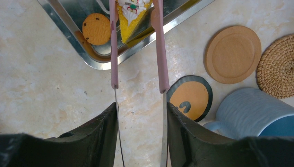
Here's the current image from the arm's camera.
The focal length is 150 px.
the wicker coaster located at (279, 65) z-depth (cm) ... 24.2
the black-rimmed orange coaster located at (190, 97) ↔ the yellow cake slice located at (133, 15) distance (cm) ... 15.5
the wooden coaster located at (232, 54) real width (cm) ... 9.2
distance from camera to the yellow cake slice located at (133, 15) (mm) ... 188
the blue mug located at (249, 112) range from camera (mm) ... 205
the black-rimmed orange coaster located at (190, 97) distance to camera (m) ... 0.253
